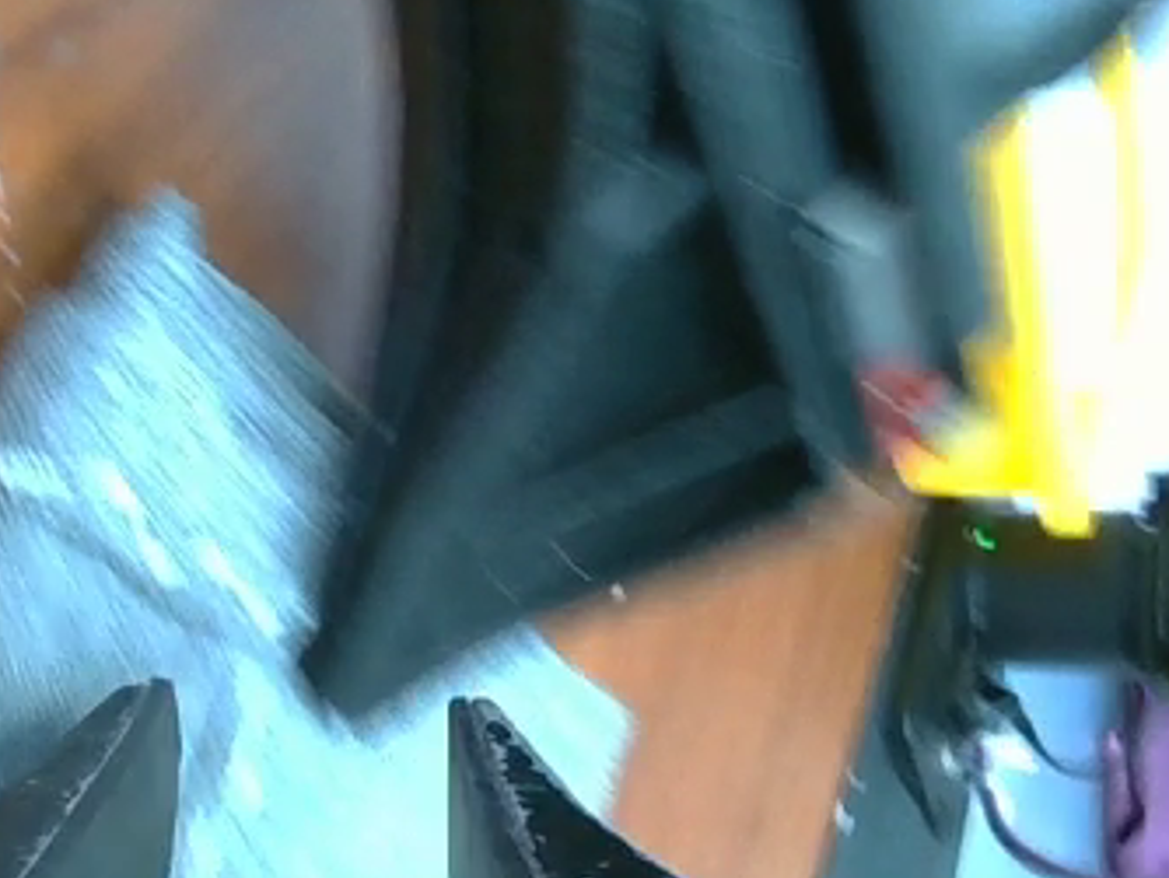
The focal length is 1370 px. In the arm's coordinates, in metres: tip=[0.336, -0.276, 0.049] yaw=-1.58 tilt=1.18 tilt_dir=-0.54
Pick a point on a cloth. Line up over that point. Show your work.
Cloth: pixel (138, 501)
Where the gripper would land: (50, 700)
Error right in the picture ≈ 0.008 m
Error up in the picture ≈ 0.026 m
Picture right, in the arm's axes = (cos(yaw), sin(yaw)) = (cos(-1.58), sin(-1.58)) = (-0.009, -1.000)
Picture up, in the arm's axes = (-sin(yaw), cos(yaw)) = (1.000, -0.009)
Move = error right × picture right + error up × picture up = 0.008 × (-0.009, -1.000) + 0.026 × (1.000, -0.009) = (0.026, -0.008) m
Target = tip + move = (0.336, -0.276) + (0.026, -0.008) = (0.362, -0.284) m
Length of the move = √(0.026² + (-0.008)²) = 0.027 m
Lined up before the move (within 0.02 m)? 0.027 ≥ 0.02, so no
